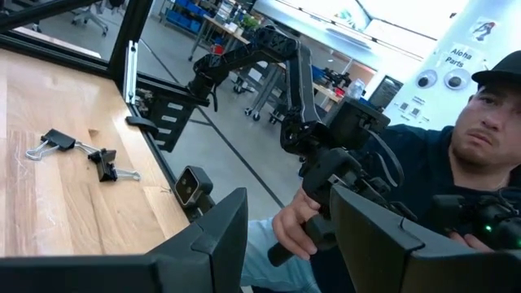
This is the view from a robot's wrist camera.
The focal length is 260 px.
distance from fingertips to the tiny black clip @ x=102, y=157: 34.5 cm
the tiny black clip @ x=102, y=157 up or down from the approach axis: down
